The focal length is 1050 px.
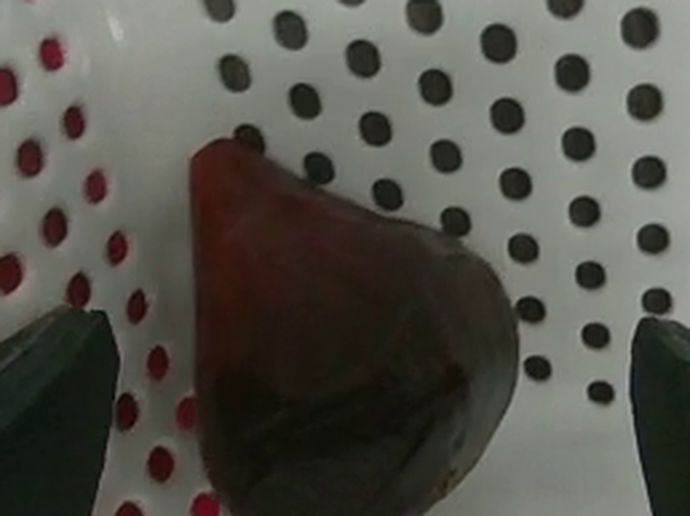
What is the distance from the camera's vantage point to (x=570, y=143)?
0.17 metres

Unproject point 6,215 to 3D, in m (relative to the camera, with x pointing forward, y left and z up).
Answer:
(0.147, 0.047, 0.006)

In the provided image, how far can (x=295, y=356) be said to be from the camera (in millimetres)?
152

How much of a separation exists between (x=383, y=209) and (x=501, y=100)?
27 millimetres

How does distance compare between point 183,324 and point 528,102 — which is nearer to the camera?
point 528,102

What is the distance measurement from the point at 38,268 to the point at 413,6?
68mm

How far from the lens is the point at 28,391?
114 millimetres

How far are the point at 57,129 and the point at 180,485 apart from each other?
2.42 inches

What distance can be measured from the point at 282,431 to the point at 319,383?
0.033 feet

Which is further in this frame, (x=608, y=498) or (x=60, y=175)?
(x=608, y=498)

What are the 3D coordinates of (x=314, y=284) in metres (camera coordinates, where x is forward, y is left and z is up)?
(0.152, 0.004, -0.004)

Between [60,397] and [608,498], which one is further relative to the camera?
[608,498]

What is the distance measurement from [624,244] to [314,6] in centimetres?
6.3

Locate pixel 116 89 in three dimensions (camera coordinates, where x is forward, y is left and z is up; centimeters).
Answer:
(16.6, 3.6, 2.7)

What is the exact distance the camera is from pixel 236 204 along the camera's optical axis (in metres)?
0.16

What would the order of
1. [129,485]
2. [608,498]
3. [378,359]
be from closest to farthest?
[378,359] → [129,485] → [608,498]

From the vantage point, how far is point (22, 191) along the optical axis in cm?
15.0

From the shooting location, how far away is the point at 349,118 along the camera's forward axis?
0.17 m

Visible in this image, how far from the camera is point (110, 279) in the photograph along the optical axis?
6.62 inches

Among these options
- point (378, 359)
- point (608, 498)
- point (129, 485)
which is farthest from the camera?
point (608, 498)

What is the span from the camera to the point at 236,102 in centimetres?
16.9

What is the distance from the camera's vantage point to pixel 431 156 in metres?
0.17

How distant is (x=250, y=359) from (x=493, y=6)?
0.208ft
